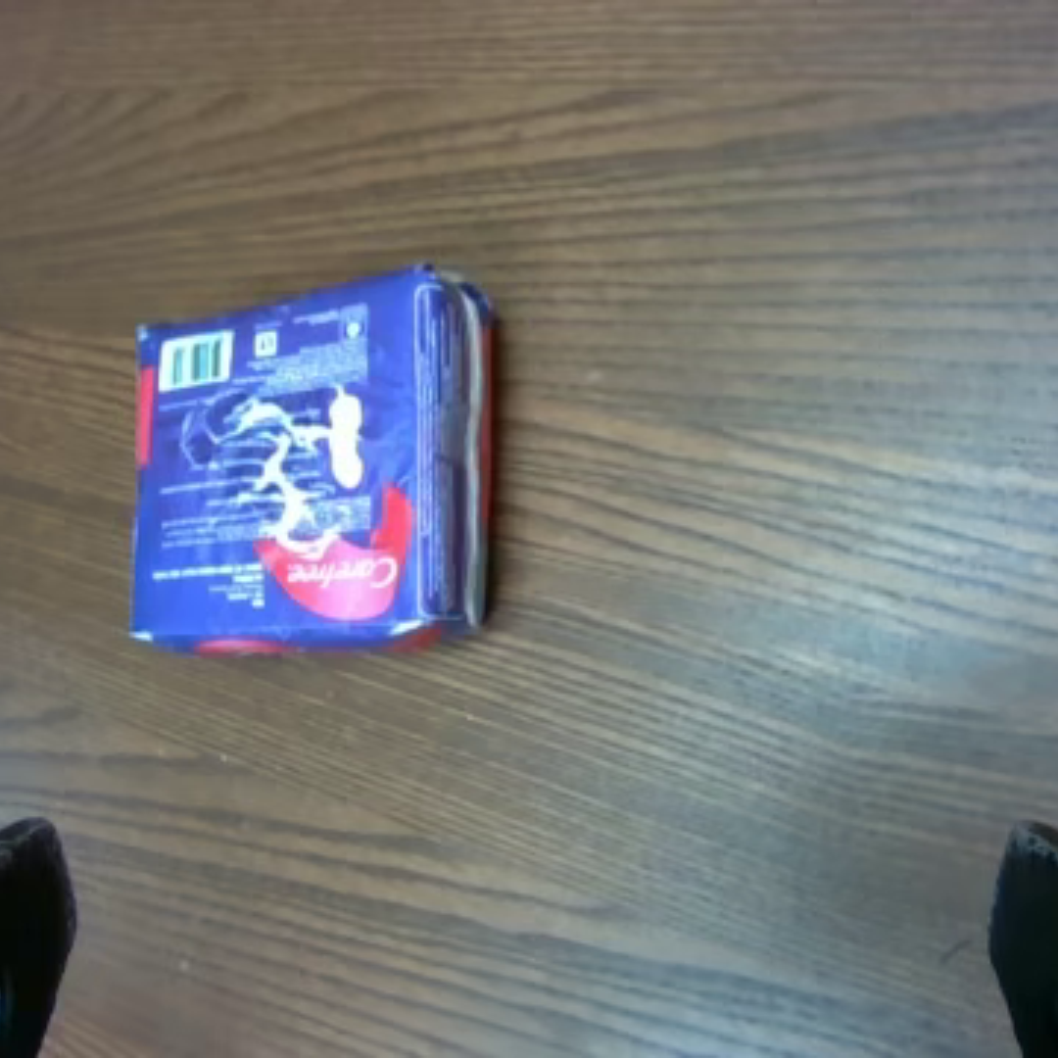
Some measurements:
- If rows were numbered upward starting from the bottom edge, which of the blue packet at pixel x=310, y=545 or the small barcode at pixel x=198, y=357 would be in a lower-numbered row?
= the blue packet
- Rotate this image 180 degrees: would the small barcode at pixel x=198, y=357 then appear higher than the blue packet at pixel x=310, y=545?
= no
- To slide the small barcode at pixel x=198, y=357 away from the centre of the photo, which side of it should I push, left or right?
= right
